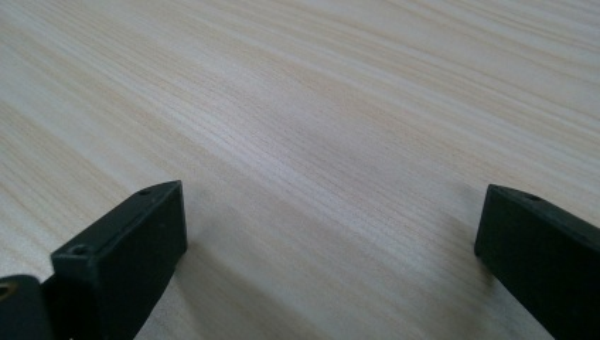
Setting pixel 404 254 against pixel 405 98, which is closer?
pixel 404 254

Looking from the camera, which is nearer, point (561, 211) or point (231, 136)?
point (561, 211)

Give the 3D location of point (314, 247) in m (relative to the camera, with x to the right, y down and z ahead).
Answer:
(0.005, 0.025, 0.098)

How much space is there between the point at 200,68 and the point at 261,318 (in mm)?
103

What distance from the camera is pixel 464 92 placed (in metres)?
0.13

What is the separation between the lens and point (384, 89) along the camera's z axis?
128 mm

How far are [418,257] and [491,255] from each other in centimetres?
2.1

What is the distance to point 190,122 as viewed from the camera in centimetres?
12.0

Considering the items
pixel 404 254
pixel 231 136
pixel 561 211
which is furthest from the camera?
pixel 231 136

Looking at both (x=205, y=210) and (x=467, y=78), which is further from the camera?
(x=467, y=78)

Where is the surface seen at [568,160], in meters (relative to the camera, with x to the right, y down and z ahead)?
(0.098, -0.003, 0.112)

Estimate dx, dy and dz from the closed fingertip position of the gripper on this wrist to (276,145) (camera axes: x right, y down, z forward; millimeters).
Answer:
(-17, -16, 3)

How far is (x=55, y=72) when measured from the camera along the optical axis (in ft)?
0.44

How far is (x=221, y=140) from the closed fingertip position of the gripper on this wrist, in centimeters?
4.2

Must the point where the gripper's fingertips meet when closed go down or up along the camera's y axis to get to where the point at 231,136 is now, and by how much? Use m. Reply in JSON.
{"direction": "up", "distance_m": 0.019}

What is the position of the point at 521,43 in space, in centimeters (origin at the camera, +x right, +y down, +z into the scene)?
(10.2, -5.8, 14.0)

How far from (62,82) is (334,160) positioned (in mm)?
120

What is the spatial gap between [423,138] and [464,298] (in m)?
0.06

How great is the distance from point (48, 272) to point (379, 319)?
101mm

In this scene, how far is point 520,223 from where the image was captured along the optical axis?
0.07 m

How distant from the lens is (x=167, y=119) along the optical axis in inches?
4.76

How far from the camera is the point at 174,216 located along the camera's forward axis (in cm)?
7.6

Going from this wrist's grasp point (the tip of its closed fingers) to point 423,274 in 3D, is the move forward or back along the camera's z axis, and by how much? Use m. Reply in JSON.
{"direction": "back", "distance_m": 0.019}

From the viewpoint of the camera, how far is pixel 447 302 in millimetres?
90

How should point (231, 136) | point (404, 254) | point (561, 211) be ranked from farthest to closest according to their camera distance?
1. point (231, 136)
2. point (404, 254)
3. point (561, 211)

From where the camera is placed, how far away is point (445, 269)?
9.4 centimetres
